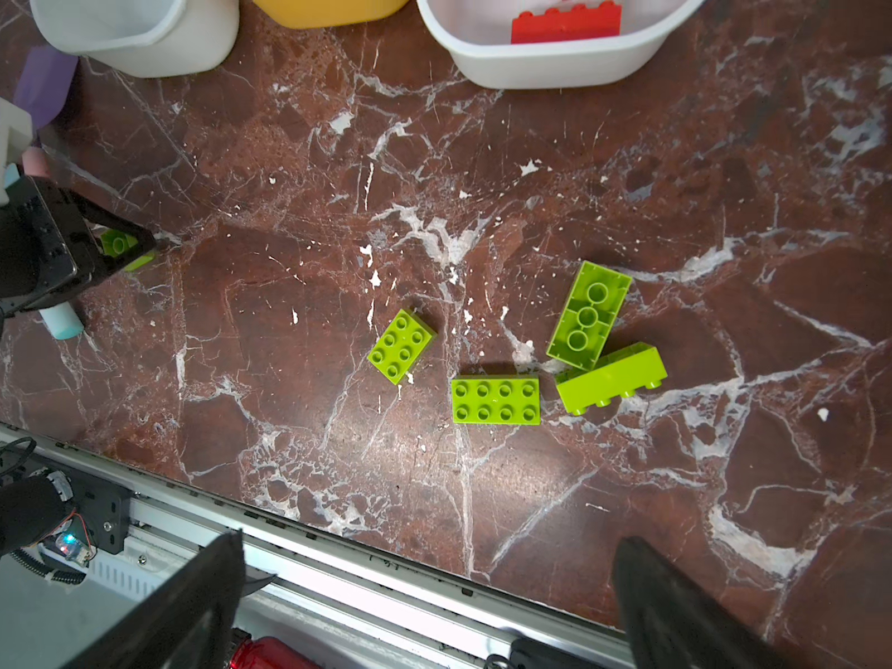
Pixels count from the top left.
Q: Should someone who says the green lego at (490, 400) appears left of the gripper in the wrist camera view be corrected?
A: Yes
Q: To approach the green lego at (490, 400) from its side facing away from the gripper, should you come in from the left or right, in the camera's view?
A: Right
